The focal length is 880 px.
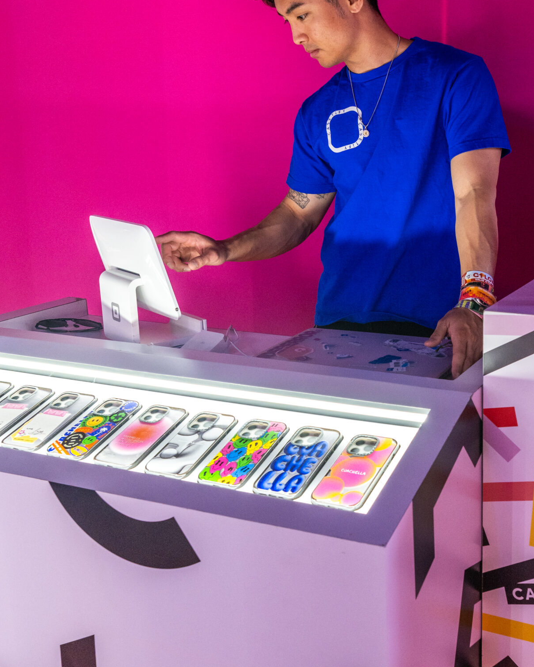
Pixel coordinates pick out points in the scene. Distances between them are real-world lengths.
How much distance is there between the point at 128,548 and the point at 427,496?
0.46 metres

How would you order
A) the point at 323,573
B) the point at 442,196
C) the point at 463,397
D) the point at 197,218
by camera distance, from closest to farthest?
the point at 323,573
the point at 463,397
the point at 442,196
the point at 197,218

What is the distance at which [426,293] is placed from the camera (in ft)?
7.11

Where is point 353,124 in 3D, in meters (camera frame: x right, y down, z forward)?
(0.21, -0.51, 2.18)

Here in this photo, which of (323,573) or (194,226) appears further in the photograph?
(194,226)

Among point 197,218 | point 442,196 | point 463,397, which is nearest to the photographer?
point 463,397

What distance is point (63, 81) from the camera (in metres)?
3.25

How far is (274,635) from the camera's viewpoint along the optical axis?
1.22 meters

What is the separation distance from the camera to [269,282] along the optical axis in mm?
2983

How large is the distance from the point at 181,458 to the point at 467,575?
53 centimetres

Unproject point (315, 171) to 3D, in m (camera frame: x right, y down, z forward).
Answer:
(0.13, -0.42, 2.34)

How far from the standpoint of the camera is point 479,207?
1.94 meters

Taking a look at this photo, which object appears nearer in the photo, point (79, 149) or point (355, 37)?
point (355, 37)

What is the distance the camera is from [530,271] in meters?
2.43

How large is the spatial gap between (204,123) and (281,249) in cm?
74

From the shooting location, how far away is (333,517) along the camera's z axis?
116 centimetres

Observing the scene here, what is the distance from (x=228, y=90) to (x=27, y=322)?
1.20 m

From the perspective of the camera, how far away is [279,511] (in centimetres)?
120

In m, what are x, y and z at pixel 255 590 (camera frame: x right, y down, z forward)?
(-0.02, 0.36, 1.21)

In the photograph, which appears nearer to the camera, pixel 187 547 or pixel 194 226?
pixel 187 547

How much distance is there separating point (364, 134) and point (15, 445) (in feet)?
3.79

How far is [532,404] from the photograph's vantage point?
56.0 inches

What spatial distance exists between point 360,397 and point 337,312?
92cm
